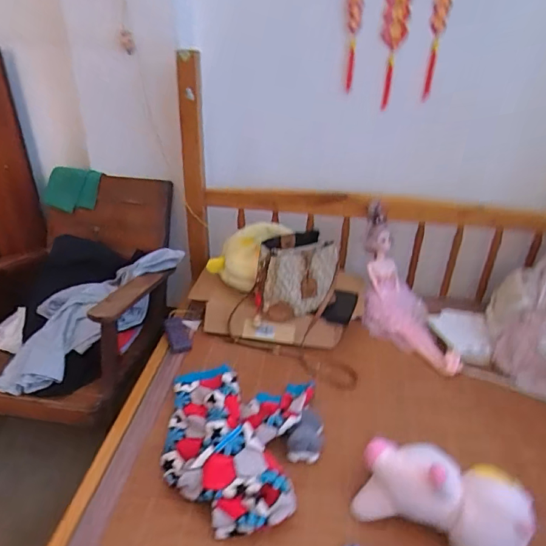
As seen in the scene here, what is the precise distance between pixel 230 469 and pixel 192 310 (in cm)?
55.9

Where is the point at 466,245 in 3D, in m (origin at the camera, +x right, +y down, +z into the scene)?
(0.581, -0.082, 1.379)

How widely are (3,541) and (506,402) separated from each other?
136.4cm

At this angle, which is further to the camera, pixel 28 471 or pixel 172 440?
pixel 28 471

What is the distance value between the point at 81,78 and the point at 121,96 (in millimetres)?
188

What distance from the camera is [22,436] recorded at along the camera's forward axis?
1.331 metres

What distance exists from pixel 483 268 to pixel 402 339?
386 mm

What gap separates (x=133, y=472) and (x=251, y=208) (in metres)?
0.795

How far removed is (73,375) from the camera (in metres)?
1.204

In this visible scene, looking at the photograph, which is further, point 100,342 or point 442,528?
point 100,342

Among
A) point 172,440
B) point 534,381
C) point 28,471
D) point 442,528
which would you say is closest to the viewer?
point 442,528

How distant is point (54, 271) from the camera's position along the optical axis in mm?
1480

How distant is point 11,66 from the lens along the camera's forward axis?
1.515 metres

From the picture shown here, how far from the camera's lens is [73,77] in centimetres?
147.1

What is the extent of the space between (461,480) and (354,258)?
0.769 metres

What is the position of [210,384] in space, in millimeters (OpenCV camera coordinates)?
(-147, 262, 1068)

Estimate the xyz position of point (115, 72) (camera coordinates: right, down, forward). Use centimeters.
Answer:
(-47.4, -60.4, 136.4)

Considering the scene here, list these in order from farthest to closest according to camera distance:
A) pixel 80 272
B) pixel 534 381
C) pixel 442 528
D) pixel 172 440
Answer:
pixel 80 272 → pixel 534 381 → pixel 172 440 → pixel 442 528

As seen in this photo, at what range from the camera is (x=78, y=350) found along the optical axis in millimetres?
1236

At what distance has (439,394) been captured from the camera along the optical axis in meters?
1.099

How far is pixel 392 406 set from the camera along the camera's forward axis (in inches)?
42.37

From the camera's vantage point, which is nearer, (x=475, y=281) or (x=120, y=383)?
(x=120, y=383)

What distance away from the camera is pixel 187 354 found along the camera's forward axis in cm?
127.6
